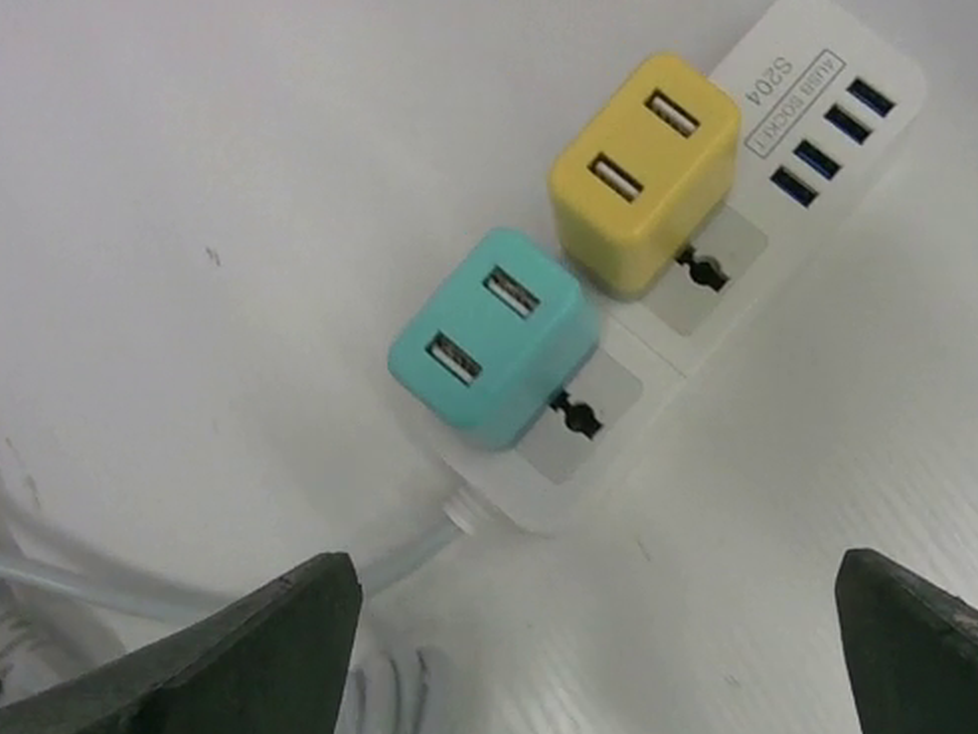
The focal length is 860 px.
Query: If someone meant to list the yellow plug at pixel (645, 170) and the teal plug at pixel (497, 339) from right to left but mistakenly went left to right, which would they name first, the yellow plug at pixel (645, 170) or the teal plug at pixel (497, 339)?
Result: the teal plug
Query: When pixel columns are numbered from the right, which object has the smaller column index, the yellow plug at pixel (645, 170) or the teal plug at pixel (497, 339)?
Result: the yellow plug
